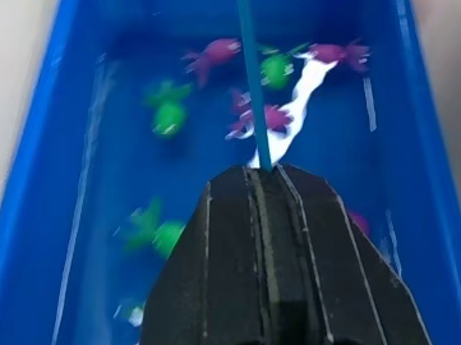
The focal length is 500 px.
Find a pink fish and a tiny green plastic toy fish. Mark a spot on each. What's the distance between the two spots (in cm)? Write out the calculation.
Pink fish: pixel (219, 53), depth ≈ 30.7 cm
Tiny green plastic toy fish: pixel (170, 113), depth ≈ 28.3 cm
Offset across the image ≈ 4.7 cm
Depth offset = 30.7 − 28.3 = 2.4 cm
Distance = √(offset across the image² + depth offset²) = √(4.7² + 2.4²) = 5.3 cm
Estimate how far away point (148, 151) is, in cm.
27.5
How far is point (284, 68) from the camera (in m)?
0.30
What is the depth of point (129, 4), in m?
0.30
